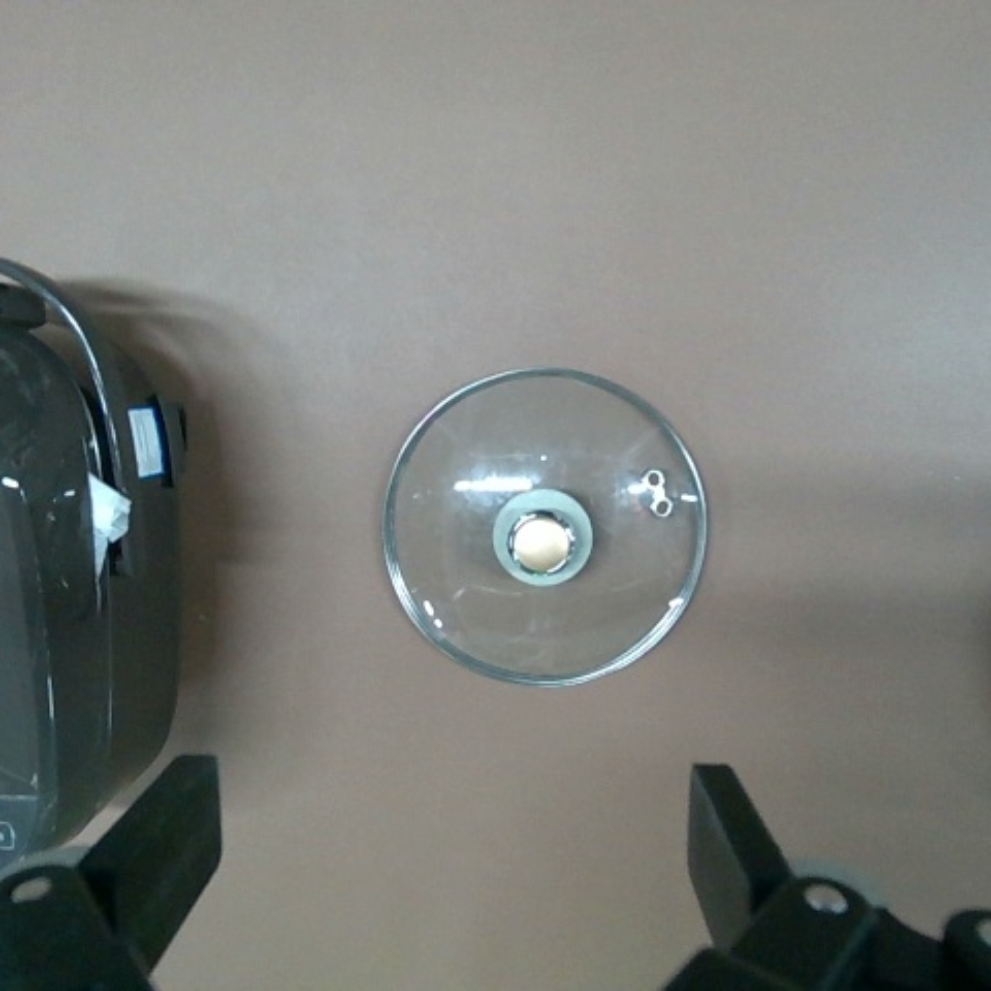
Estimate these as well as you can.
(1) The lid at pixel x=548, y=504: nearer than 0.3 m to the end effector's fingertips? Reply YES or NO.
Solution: NO.
